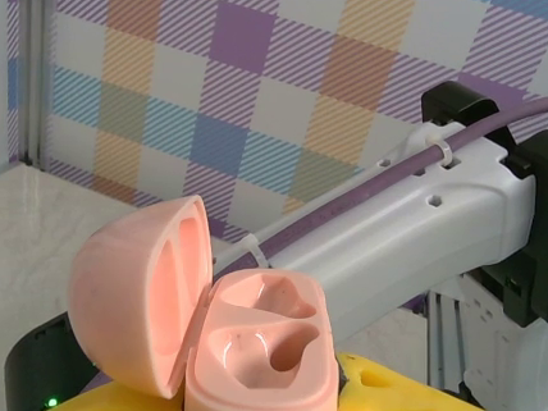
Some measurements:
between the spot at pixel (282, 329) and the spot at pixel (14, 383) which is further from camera spot at pixel (14, 383)
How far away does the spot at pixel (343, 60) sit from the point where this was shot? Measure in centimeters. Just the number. 70.9
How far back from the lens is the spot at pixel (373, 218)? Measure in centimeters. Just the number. 21.3
